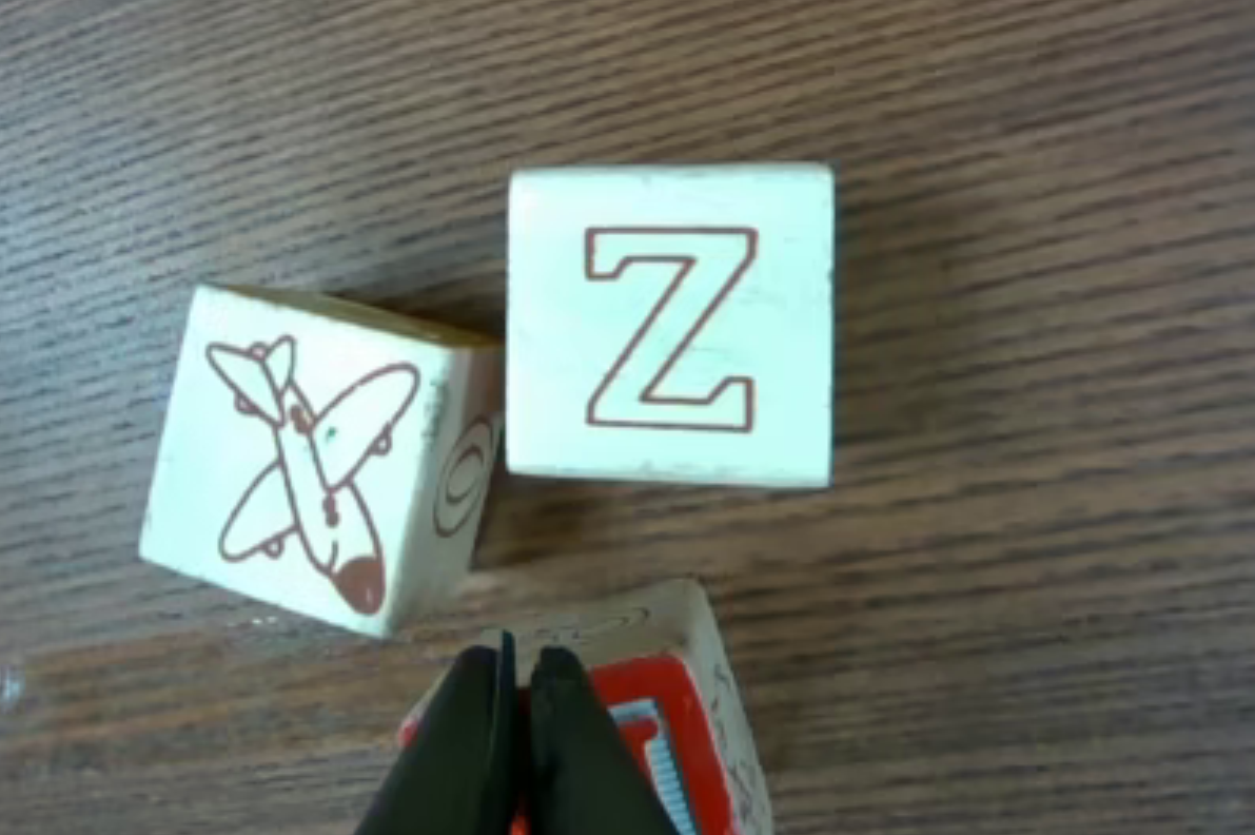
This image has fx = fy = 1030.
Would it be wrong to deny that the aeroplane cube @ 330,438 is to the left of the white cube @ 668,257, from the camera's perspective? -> yes
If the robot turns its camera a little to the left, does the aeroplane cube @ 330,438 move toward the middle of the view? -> yes
